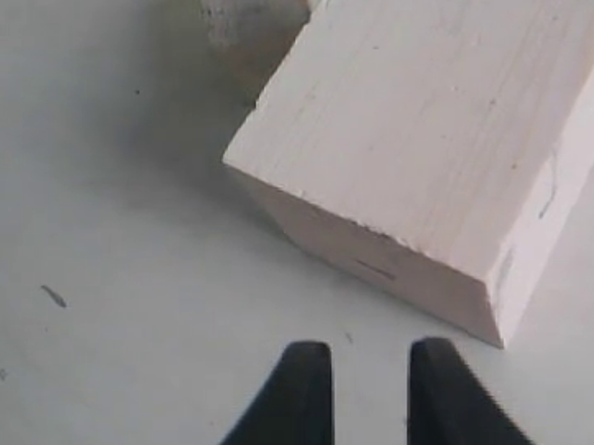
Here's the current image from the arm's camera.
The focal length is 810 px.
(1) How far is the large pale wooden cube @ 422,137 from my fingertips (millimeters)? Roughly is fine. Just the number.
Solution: 102
